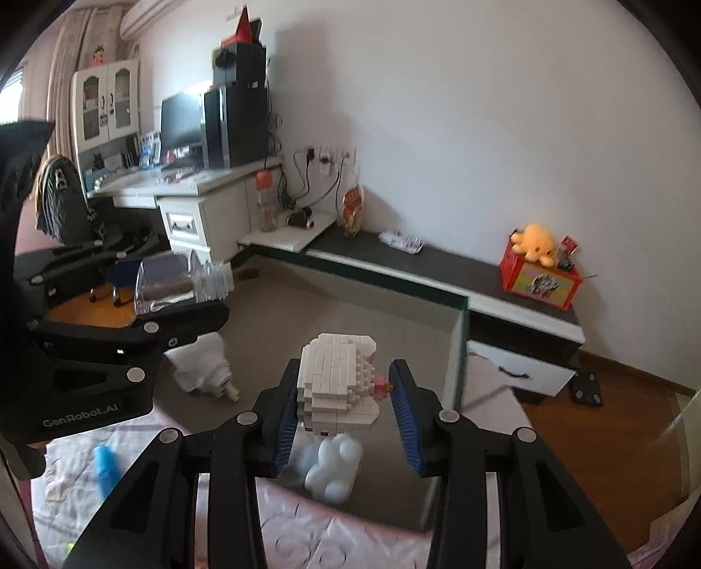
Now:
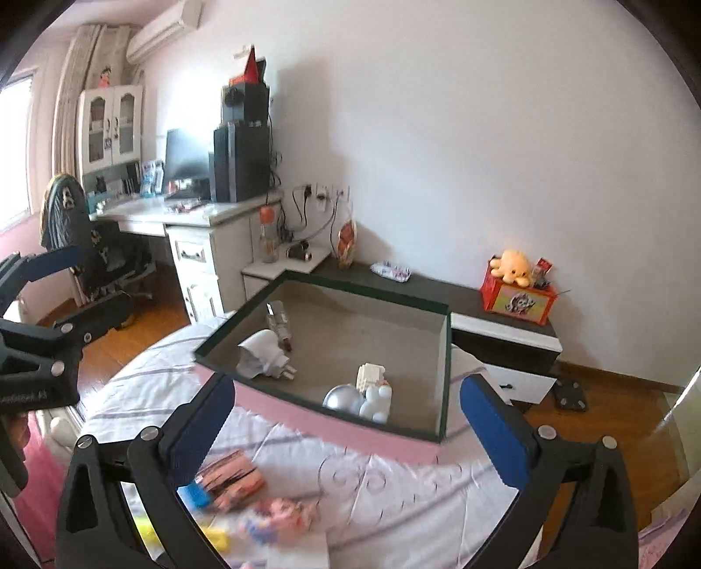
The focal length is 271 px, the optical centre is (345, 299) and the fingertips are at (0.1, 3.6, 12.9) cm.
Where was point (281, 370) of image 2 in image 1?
[220, 389]
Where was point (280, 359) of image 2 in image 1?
[218, 374]
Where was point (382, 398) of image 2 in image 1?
[344, 460]
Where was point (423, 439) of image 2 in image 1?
[399, 526]
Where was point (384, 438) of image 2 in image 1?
[343, 516]
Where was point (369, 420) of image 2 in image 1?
[320, 495]
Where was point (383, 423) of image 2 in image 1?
[341, 500]
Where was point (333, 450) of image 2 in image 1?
[280, 507]
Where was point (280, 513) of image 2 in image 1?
out of view
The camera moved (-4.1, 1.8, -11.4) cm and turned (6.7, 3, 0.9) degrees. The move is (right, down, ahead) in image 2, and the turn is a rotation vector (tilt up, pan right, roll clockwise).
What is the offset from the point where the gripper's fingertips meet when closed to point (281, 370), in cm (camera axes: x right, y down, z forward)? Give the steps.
Same point in image 1: (220, 389)
Lens distortion: too large to triangulate
Depth by eye ≈ 30.6 cm
Right of the camera ≈ -7.5 cm
Down from the camera ≈ 8.3 cm
Offset = (right, down, depth) − fingertips = (-7.5, 8.3, 30.6) − (0.1, 3.6, 12.9) = (-7.6, 4.7, 17.7) cm
Would the fingertips close on that exact spot? no
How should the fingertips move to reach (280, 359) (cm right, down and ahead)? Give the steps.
Same point in image 1: (218, 374)
Lens distortion: too large to triangulate
Depth by eye ≈ 30.9 cm
Right of the camera ≈ -7.7 cm
Down from the camera ≈ 7.1 cm
Offset = (right, down, depth) − fingertips = (-7.7, 7.1, 30.9) − (0.1, 3.6, 12.9) = (-7.8, 3.5, 18.0) cm
Would the fingertips close on that exact spot? no
